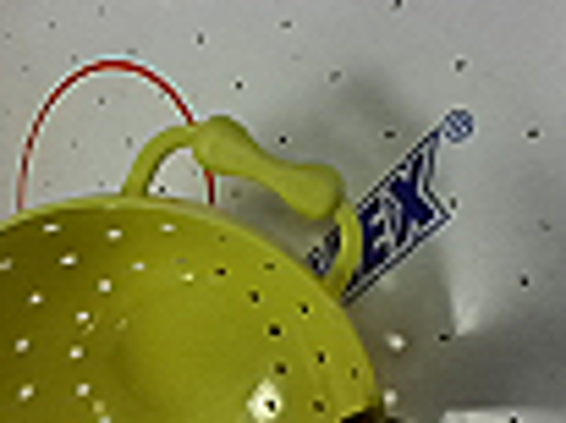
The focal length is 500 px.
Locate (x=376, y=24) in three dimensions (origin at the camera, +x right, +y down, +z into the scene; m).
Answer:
(0.027, -0.053, 0.139)

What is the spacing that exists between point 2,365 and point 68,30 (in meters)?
0.144

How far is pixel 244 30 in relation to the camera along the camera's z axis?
0.167 metres

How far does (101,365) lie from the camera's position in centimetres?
17.6

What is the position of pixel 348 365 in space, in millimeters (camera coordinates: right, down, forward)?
(16, 38, 120)

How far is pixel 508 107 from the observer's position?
0.120 meters

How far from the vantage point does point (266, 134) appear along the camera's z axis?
16.3 centimetres

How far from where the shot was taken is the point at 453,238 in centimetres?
12.9

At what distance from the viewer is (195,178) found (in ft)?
0.601

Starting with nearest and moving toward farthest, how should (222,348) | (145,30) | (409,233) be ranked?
(409,233) → (222,348) → (145,30)

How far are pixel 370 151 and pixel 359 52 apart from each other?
0.095 feet

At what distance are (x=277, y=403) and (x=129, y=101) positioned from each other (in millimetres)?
129

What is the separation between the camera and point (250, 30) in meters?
0.166

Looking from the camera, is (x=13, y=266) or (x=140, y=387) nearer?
(x=13, y=266)

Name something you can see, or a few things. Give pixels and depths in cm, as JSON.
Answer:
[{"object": "loop handle", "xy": [310, 189], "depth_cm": 12.1}]

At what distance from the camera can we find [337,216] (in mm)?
129

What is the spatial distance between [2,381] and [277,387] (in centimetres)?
8.8

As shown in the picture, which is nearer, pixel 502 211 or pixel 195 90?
pixel 502 211
